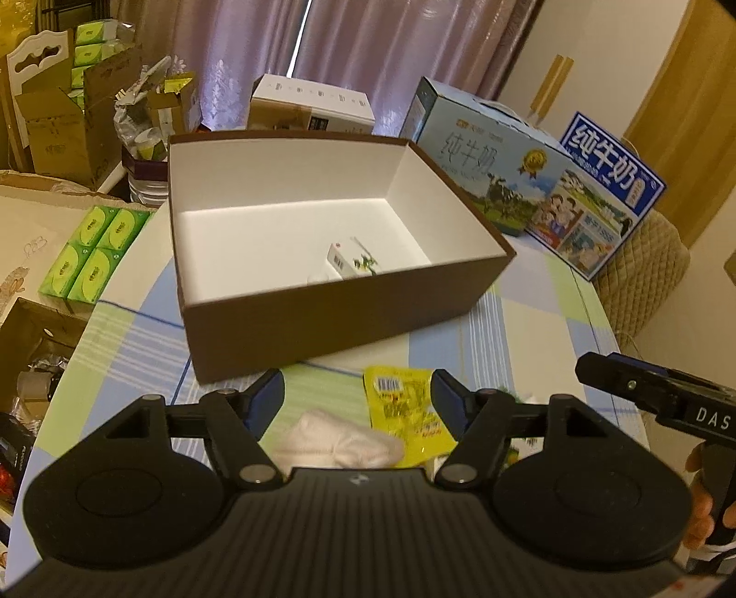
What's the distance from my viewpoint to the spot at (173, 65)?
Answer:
Roughly 1120 mm from the viewpoint.
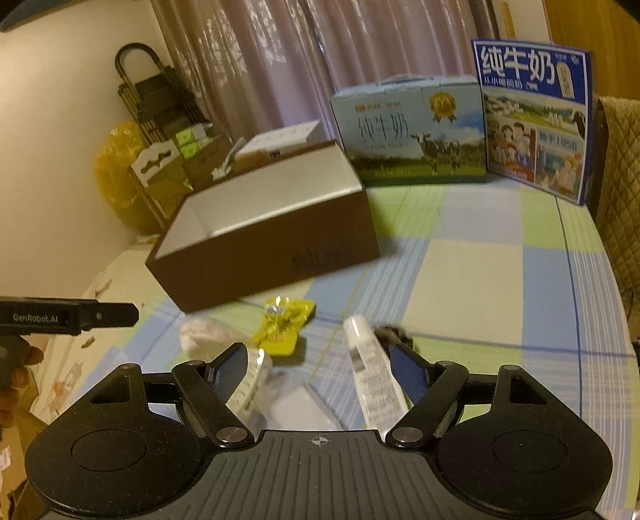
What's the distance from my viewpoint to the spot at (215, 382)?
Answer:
Roughly 91 mm from the viewpoint.
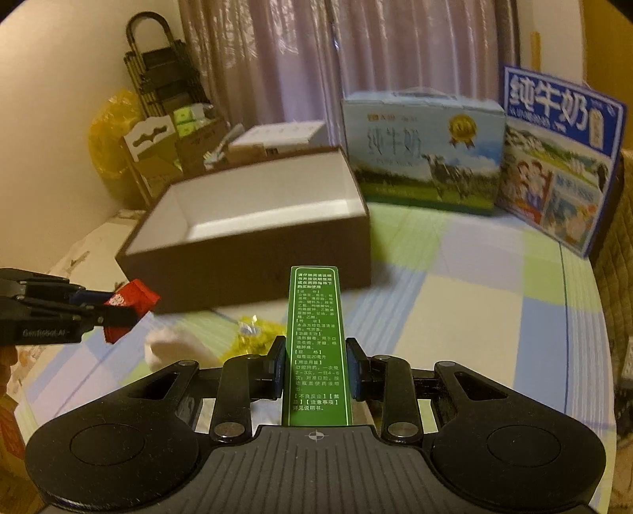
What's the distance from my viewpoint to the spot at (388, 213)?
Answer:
Roughly 524 mm from the viewpoint.
